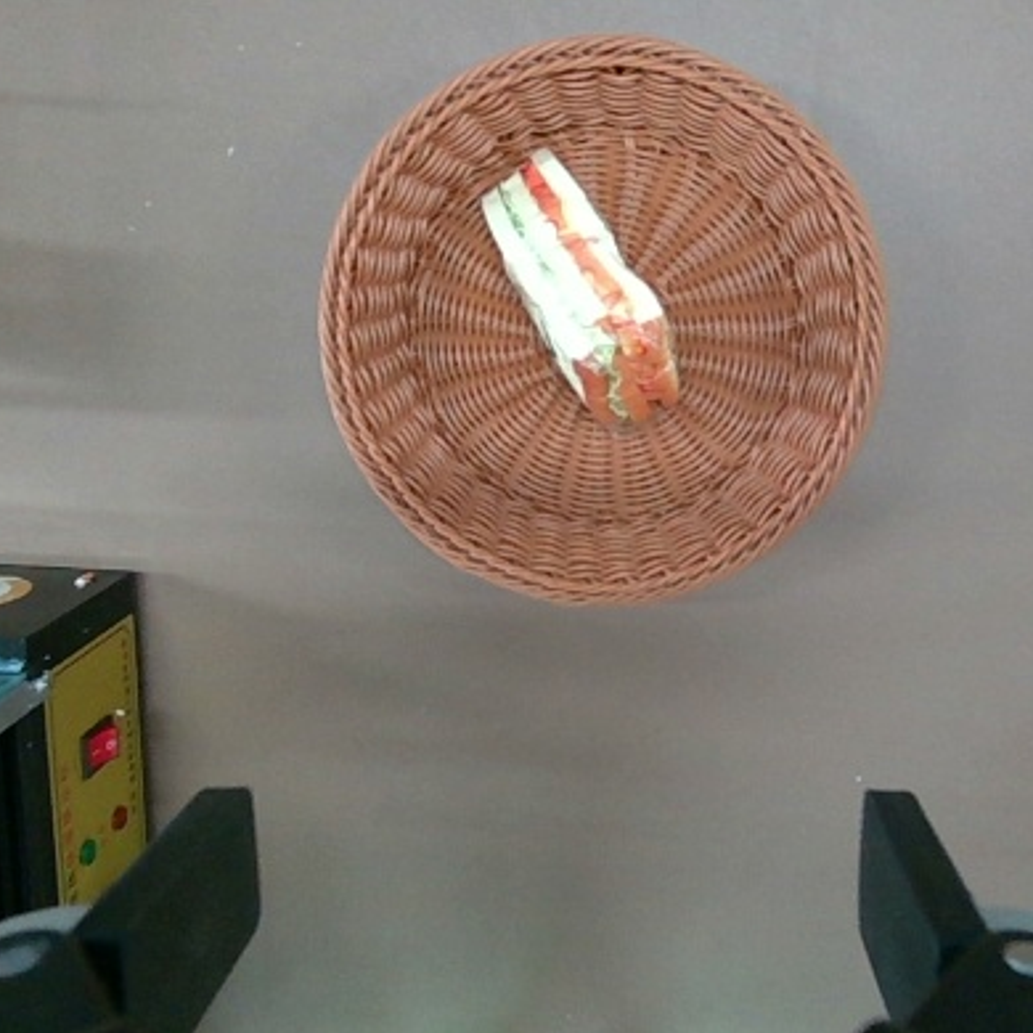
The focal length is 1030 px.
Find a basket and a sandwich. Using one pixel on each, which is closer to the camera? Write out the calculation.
Basket: at (425, 464), depth ≈ 57.3 cm
Sandwich: at (581, 287), depth ≈ 47.9 cm
Depths: 47.9 < 57.3
Answer: sandwich
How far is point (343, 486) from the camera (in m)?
0.611
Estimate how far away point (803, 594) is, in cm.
62.5
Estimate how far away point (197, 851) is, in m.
0.129
